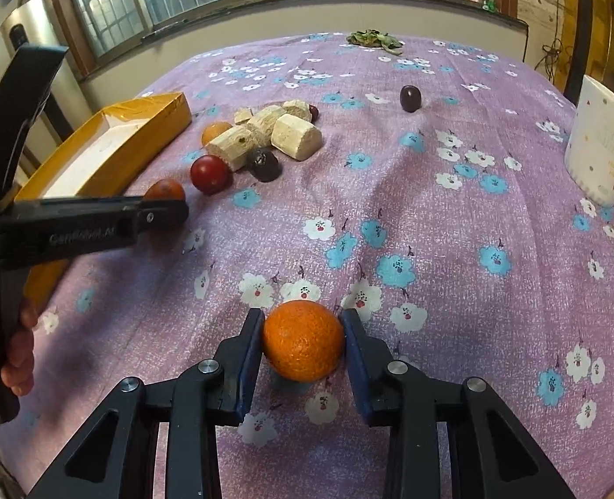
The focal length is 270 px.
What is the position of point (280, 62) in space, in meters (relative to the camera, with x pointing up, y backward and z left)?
(0.325, -0.386, 0.043)

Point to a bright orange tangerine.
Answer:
(303, 340)

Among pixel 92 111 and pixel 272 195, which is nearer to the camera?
pixel 272 195

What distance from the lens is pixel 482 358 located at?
10.5cm

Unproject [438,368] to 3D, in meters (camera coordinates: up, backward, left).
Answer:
(-0.056, -0.108, -0.062)

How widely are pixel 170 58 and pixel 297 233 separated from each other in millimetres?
1598

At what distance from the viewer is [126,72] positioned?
44.92 inches

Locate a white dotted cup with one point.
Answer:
(607,150)

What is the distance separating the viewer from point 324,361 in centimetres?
9.8

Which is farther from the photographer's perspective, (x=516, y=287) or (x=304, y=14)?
(x=304, y=14)

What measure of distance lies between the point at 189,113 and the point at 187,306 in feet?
0.832

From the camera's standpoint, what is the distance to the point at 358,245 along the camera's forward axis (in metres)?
0.151

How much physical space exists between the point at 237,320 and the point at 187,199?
0.116m

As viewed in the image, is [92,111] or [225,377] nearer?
[225,377]

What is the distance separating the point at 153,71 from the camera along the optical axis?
1.151 meters

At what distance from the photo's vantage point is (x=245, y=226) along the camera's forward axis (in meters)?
0.171

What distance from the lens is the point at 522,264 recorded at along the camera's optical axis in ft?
0.418

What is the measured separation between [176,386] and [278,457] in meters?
0.064

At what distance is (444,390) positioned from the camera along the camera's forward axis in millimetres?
68
